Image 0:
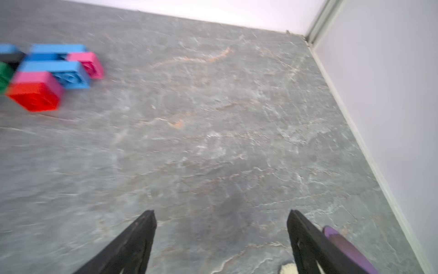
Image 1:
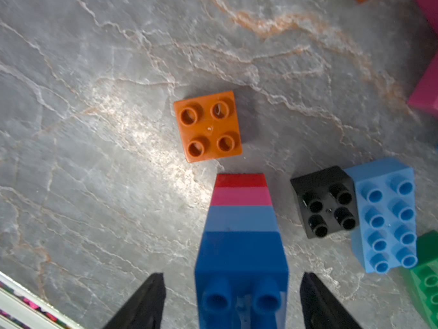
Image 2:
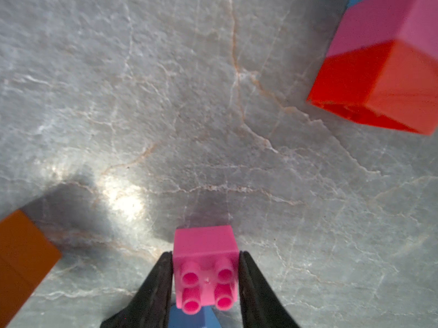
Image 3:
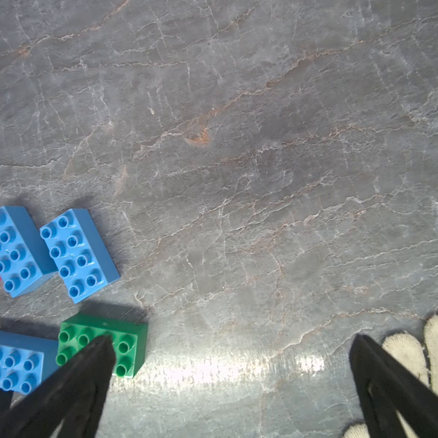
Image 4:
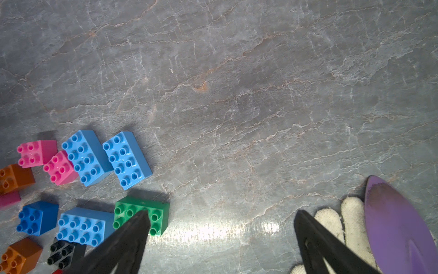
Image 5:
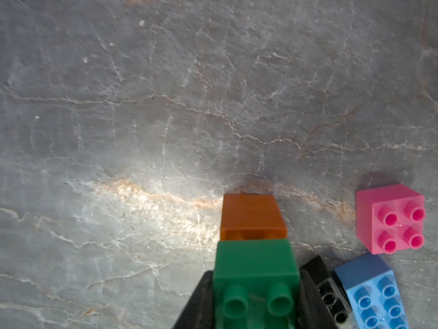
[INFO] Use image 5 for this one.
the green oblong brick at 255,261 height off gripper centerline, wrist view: 0.6 in up
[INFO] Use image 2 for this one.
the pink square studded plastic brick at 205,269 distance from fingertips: 0.2 in
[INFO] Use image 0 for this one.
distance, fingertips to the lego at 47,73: 11.4 in
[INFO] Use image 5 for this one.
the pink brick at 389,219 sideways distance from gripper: 3.1 in right
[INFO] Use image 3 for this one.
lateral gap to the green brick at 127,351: 3.1 in left
